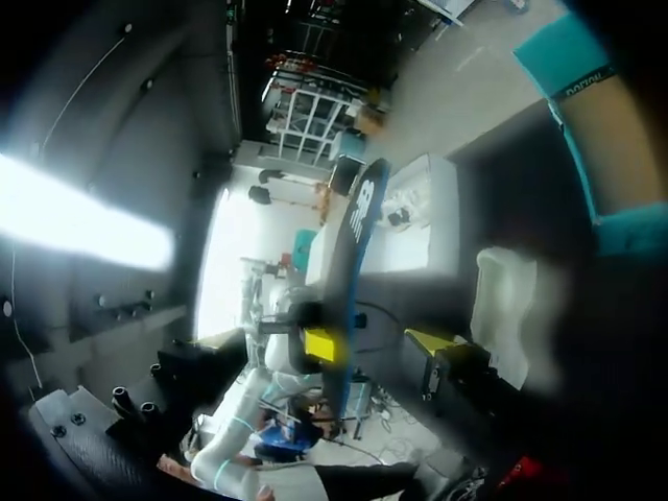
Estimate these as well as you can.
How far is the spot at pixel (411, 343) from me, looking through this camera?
0.09 m.
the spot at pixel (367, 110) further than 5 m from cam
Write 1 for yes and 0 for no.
0
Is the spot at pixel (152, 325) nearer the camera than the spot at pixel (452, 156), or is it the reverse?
The spot at pixel (452, 156).
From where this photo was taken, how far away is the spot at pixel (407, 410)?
0.46 m.
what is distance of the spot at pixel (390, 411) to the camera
1.54 m.
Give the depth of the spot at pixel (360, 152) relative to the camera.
3.43 m.
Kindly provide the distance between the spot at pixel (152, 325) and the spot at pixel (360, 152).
4.66 m.
